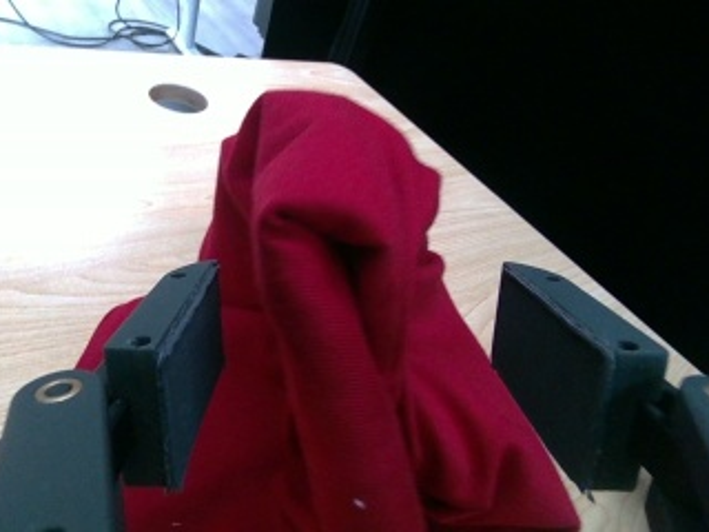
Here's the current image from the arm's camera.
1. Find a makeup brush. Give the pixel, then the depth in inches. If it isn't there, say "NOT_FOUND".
NOT_FOUND
2. is the camera less than 5 inches away from the spot at (x=393, y=222)
Yep
3. Locate the cloth and estimate the distance from the camera (inches). If it isn't there, say "NOT_FOUND".
(x=337, y=322), 3 inches
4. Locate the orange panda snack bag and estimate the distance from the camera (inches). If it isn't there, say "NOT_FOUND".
NOT_FOUND
5. Depth to the spot at (x=21, y=309), please.
About 9 inches
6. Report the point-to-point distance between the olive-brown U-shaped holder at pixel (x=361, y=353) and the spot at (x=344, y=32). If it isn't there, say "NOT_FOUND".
NOT_FOUND
